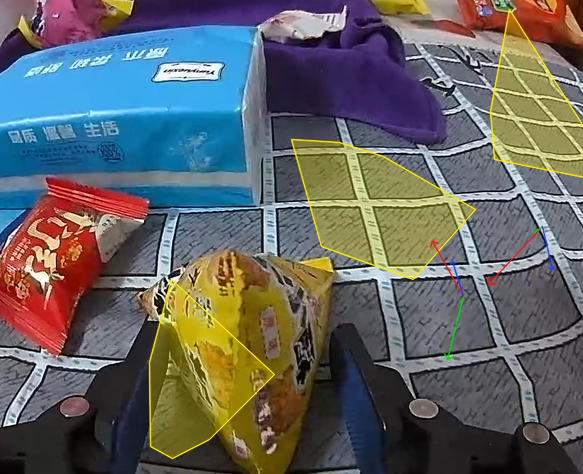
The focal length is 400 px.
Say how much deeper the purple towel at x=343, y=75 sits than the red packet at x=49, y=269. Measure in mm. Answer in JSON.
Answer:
{"estimate_mm": 81}
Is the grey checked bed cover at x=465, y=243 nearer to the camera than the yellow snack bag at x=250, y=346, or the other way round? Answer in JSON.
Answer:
{"estimate": "yellow snack bag"}
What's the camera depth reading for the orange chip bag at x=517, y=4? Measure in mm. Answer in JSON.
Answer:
{"estimate_mm": 358}
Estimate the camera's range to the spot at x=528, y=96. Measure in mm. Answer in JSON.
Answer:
{"estimate_mm": 255}
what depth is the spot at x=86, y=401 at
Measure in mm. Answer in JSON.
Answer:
{"estimate_mm": 72}
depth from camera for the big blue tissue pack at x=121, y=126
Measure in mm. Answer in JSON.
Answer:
{"estimate_mm": 135}
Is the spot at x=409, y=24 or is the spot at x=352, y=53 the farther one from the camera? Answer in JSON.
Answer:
{"estimate": "spot at x=409, y=24"}
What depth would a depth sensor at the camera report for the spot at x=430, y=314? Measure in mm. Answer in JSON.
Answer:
{"estimate_mm": 137}
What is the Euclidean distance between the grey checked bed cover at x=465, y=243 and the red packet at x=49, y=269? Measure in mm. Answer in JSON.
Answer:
{"estimate_mm": 166}
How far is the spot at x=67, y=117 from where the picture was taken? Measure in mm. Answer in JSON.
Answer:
{"estimate_mm": 131}
